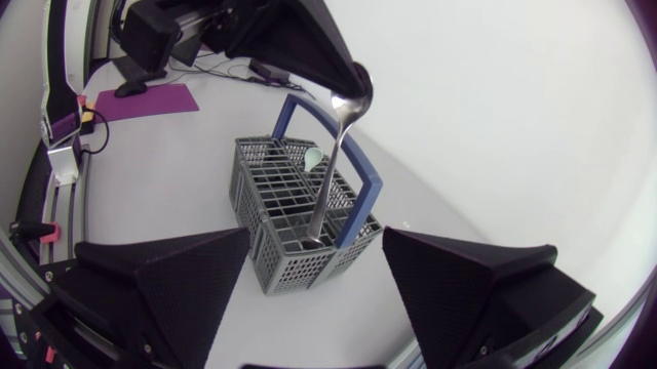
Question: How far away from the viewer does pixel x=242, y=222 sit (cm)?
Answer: Maybe 35.1 cm.

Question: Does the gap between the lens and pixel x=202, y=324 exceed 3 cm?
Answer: yes

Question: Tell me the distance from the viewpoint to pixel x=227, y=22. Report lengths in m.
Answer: Somewhere near 0.077 m.

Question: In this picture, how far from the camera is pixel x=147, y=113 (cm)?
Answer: 50.9 cm, roughly.

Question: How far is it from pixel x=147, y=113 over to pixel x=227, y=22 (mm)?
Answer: Looks like 626 mm.

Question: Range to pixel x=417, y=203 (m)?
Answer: About 0.625 m.

